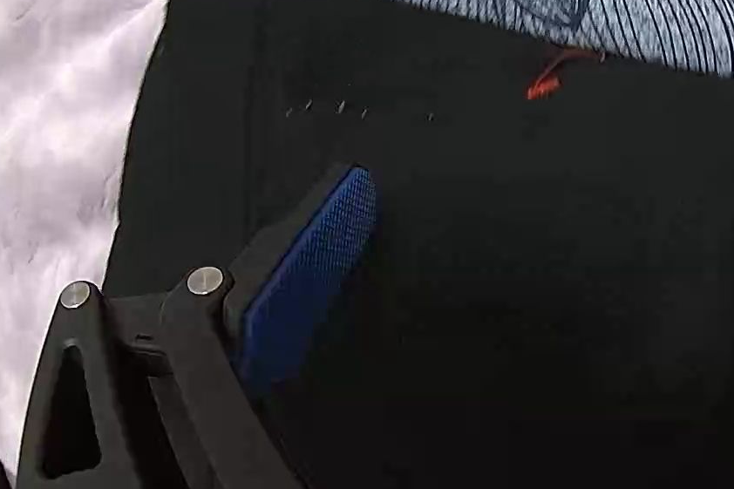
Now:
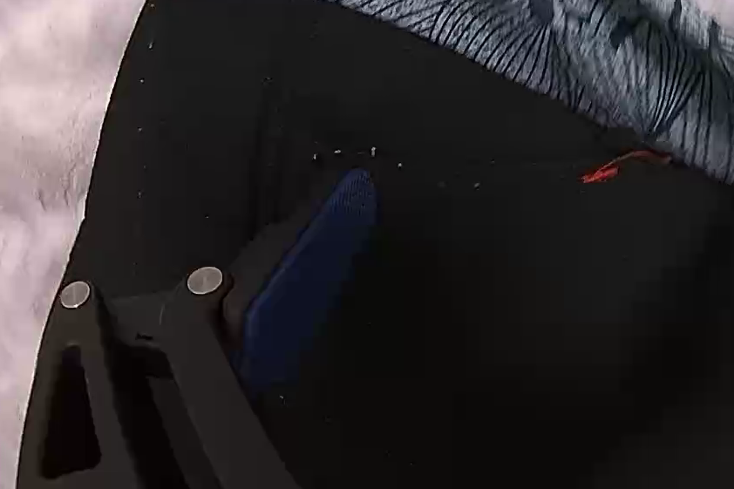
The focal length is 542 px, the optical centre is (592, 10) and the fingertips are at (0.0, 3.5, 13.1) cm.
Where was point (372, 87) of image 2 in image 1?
[324, 42]
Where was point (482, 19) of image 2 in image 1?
out of view
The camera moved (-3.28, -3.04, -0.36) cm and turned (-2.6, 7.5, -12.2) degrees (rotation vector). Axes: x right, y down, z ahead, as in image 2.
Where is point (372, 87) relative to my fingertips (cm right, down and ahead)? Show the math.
Same point in image 1: (324, 42)
Lens distortion: too large to triangulate
Depth ≈ 13.6 cm
Right of the camera ≈ -5.9 cm
Down from the camera ≈ 2.1 cm
Offset = (right, down, depth) − fingertips = (-5.9, 2.1, 13.6) − (0.0, 3.5, 13.1) = (-5.9, -1.4, 0.5) cm
If I closed now, would that point be between the fingertips? no
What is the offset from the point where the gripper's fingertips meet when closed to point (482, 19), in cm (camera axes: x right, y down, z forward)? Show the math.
Same point in image 1: out of view, so can't triangulate
Depth ≈ 14.5 cm
Right of the camera = (x − centre x) × depth ÷ focal length = (482 − 592) × 14.5 ÷ 542 = -2.9 cm
Down from the camera = (y − centre y) × depth ÷ focal length = (19 − 10) × 14.5 ÷ 542 = 0.2 cm
Offset = (right, down, depth) − fingertips = (-2.9, 0.2, 14.5) − (0.0, 3.5, 13.1) = (-2.9, -3.3, 1.4) cm
If I closed now, would that point be between the fingertips? no
